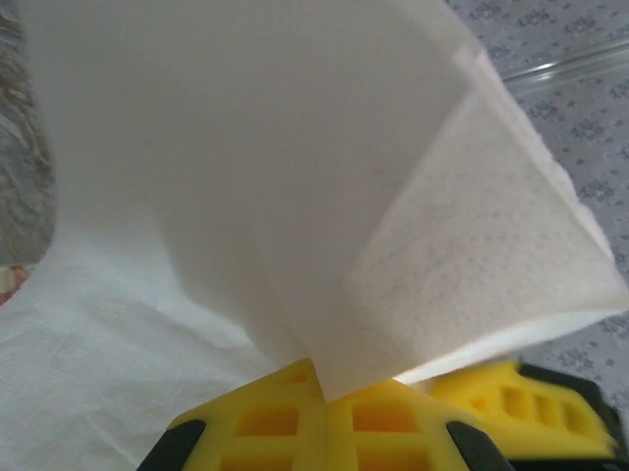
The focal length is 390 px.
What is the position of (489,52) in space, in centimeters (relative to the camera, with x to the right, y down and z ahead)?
(31.4, -33.8, 70.3)

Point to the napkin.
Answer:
[295, 177]

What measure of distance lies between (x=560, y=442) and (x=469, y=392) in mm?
35

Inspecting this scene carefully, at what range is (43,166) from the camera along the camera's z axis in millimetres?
434

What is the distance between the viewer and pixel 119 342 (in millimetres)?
313

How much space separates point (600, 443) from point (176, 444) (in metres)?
0.143

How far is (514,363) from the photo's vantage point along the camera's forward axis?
14.0 centimetres

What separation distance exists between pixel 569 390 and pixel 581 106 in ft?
2.462

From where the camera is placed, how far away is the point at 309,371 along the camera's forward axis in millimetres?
82

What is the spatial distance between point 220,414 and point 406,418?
0.106 feet

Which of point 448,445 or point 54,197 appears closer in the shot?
point 448,445

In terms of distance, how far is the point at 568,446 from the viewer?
0.130 metres

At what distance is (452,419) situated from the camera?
2.47 inches

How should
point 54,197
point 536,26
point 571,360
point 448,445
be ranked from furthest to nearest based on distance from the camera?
1. point 536,26
2. point 571,360
3. point 54,197
4. point 448,445

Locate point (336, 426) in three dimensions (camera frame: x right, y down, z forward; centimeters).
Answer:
(0.3, 3.1, 6.2)

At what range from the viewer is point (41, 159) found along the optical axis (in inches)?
17.05

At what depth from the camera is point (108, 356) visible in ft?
1.030

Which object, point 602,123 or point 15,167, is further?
point 602,123
